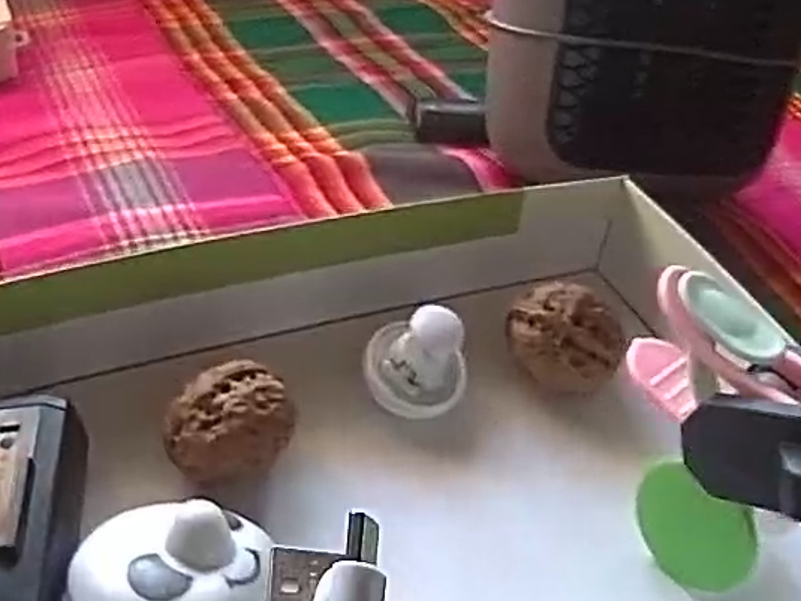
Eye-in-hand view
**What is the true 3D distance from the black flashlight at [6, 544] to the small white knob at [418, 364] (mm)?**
Estimated: 104 millimeters.

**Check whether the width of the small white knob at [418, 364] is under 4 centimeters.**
Yes

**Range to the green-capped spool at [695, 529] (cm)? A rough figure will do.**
It's about 19 centimeters away.

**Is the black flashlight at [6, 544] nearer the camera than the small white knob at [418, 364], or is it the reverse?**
The black flashlight, by the look of it.

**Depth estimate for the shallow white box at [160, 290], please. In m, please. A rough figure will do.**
About 0.22 meters from the camera.

